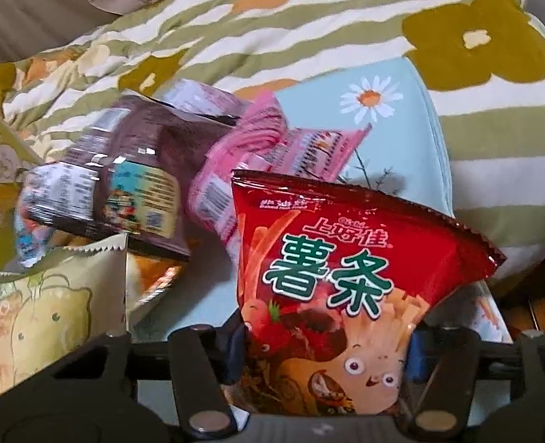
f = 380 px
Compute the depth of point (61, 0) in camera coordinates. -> ~1133 mm.
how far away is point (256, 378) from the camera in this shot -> ~116 mm.
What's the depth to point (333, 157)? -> ~203 mm.
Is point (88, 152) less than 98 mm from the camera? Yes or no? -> No.
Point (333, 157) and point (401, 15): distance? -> ~573 mm.
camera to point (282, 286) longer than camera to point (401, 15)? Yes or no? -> No.
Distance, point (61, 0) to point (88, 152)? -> ~1405 mm.
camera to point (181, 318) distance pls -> ~249 mm.
